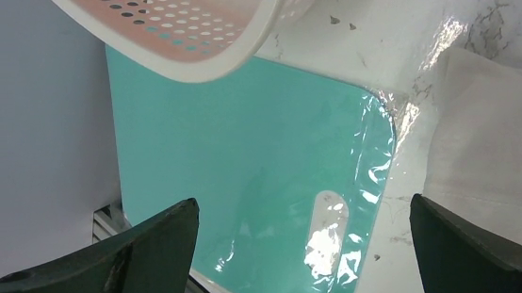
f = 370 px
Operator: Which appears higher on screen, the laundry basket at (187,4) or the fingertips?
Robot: the laundry basket at (187,4)
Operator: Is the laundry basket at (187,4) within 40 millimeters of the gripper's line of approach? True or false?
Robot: false
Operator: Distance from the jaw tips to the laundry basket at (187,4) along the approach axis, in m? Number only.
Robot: 0.186
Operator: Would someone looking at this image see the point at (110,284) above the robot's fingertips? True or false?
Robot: false
